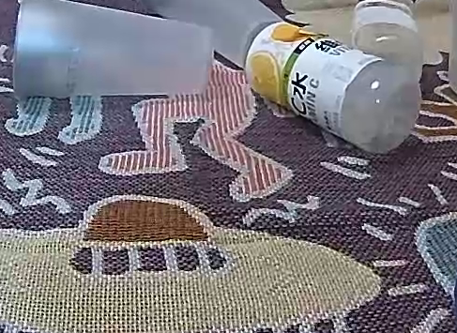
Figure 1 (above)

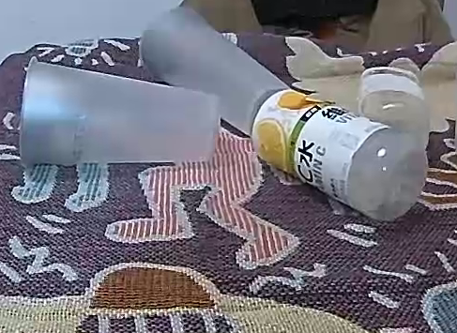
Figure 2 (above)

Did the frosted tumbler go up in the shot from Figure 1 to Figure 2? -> no
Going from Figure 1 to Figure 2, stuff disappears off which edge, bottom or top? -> bottom
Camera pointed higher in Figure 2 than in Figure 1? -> yes
